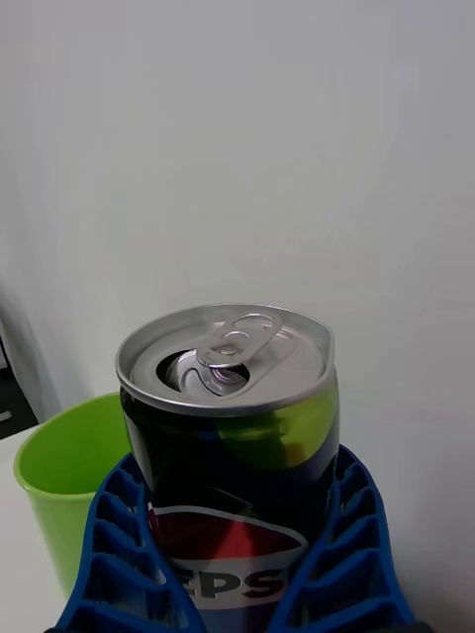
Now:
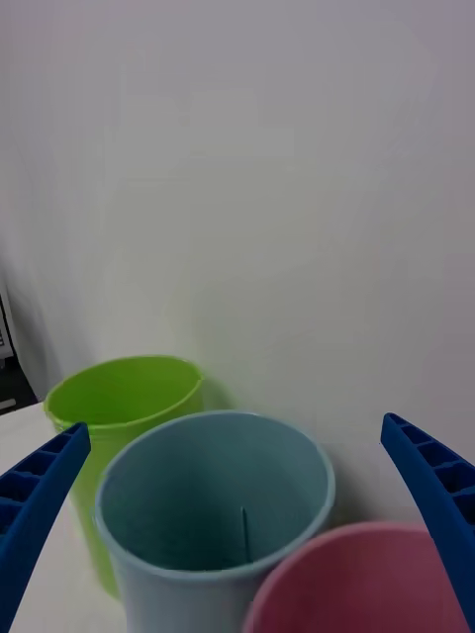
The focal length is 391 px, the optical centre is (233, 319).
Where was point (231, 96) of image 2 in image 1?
[222, 86]
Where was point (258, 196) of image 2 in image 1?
[260, 209]
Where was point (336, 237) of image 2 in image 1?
[365, 264]
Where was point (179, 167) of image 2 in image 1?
[164, 174]
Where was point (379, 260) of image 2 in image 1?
[426, 296]
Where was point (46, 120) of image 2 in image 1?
[20, 123]
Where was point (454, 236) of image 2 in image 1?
out of view
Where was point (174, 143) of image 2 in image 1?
[157, 146]
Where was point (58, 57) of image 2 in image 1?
[27, 53]
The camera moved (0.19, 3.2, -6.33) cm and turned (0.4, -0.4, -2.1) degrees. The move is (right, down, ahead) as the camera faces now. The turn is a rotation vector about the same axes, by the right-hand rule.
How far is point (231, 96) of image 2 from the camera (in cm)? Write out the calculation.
In image 1: (222, 86)
Lens distortion: small
Corrected for the turn = (222, 86) rotated by (-0.4, 0.4, 2.1) degrees = (233, 90)
Shift in y = 90 - 96 = -6 px, too small to triangulate
Estimated depth ≈ 33.7 cm
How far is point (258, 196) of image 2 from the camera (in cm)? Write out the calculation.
In image 1: (260, 209)
Lens distortion: small
Corrected for the turn = (260, 209) rotated by (-0.4, 0.4, 2.1) degrees = (267, 213)
Shift in y = 213 - 196 = 17 px
Pixels from centre = 213 - 319 = -106 px
Depth = (focal length × move down - pixels from centre × move ahead) / shift = (391 × 3.2 - (-106) × (-6.33)) / 17 = (1251.2 - 670.98) / 17 = 580.22 / 17 = 34.1 cm
